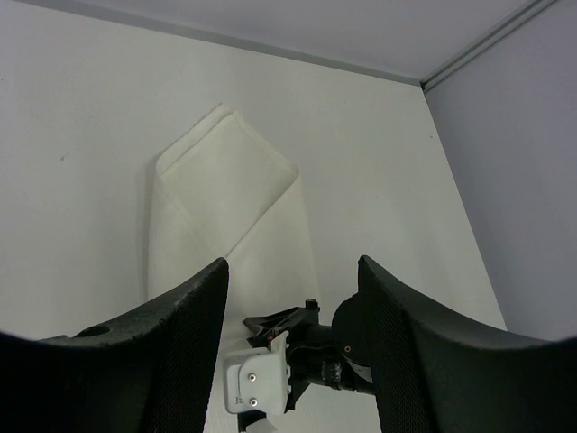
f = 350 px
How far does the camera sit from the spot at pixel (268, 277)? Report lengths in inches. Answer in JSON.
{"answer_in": 19.2}

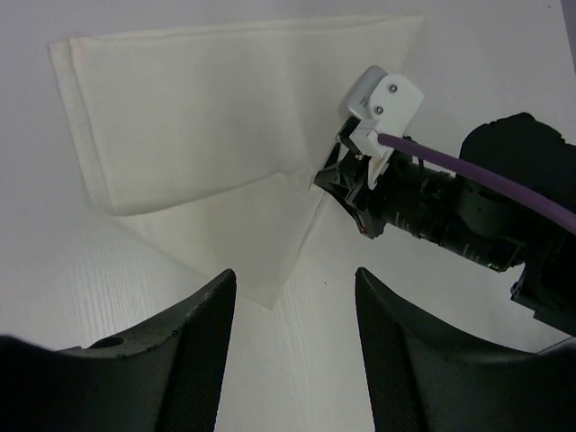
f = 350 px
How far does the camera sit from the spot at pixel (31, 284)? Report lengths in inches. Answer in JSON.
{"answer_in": 13.5}

